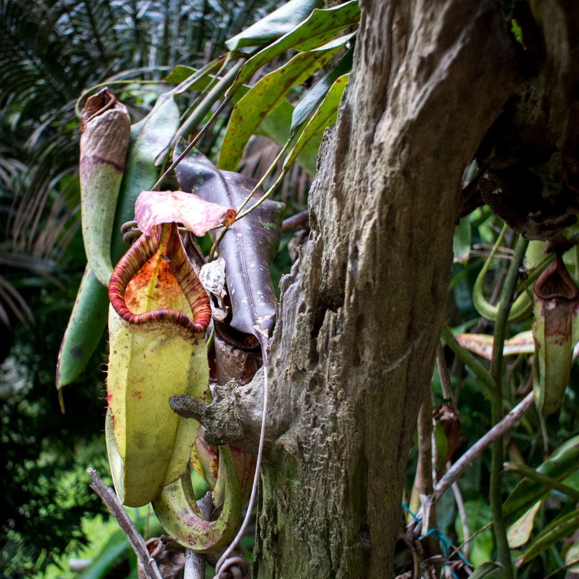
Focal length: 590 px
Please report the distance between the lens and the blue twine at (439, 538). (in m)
0.575 m
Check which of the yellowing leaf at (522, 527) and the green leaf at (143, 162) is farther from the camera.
The yellowing leaf
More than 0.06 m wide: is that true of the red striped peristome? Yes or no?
Yes
